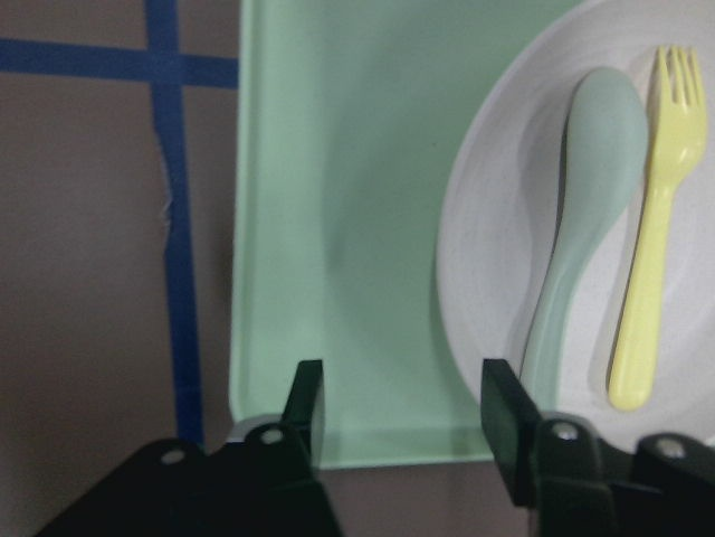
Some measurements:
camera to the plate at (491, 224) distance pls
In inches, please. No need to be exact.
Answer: 8
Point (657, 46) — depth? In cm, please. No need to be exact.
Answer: 20
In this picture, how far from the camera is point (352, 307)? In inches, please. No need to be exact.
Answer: 8
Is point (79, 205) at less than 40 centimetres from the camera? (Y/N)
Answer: Y
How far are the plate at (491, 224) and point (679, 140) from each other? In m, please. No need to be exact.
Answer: 0.08
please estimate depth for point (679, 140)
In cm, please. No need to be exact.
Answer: 21
